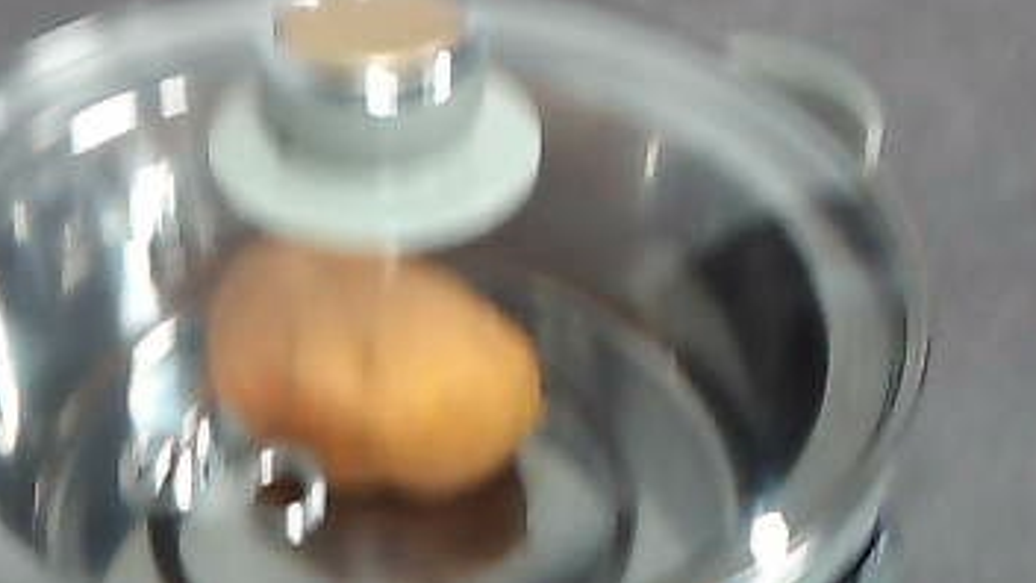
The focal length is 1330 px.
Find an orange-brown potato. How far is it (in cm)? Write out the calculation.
Position in the image: (375, 366)
Edge pixels: (207, 351), (543, 396)
Span in the image = √((543 − 207)² + (396 − 351)²) = 339 px
Real span ≈ 9.0 cm
Depth = focal length × real span / span in the image = 1330 × 9.0 / 339 = 35.3 cm
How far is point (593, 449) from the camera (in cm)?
38.9
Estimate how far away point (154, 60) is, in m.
0.36
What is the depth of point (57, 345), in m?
0.34
